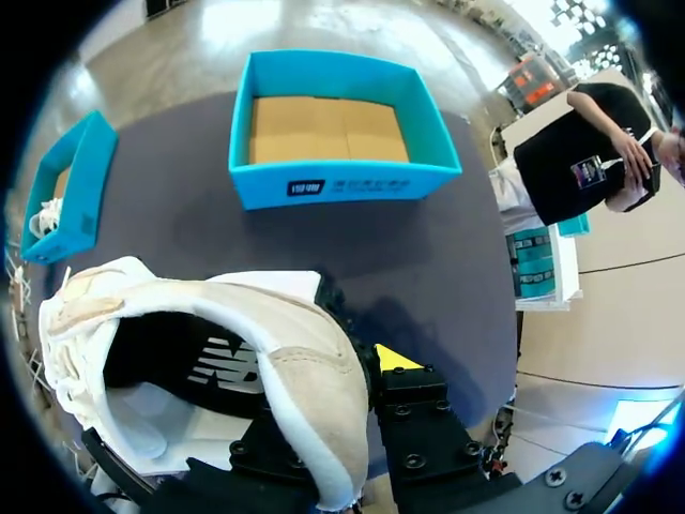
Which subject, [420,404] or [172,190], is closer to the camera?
[420,404]

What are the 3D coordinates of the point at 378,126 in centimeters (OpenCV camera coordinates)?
(5.0, -32.6, 46.6)

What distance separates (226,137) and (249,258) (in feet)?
0.882

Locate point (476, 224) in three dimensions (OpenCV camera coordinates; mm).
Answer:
(317, -104, 533)

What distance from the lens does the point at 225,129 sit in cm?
35.7

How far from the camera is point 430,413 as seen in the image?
2.60 inches

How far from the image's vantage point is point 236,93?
1.208 feet

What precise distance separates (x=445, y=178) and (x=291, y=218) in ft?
0.946

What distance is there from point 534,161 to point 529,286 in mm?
866

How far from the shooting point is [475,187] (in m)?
0.553

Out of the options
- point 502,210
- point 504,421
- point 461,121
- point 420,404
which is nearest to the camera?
point 420,404

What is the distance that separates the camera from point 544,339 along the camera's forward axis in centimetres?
125.9

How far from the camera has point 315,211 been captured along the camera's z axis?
0.402m

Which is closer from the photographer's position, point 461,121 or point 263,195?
point 263,195

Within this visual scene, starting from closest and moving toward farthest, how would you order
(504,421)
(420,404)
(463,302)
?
(420,404) < (463,302) < (504,421)

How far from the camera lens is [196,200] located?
331mm

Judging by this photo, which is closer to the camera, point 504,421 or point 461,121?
point 461,121

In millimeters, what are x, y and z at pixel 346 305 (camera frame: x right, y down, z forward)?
(-20, 76, 400)

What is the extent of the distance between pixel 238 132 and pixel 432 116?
36.6 cm

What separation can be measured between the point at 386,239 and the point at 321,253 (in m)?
0.133

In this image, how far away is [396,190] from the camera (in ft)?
1.313

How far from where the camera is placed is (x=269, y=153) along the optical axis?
37.9 cm

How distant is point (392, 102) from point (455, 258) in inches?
16.96
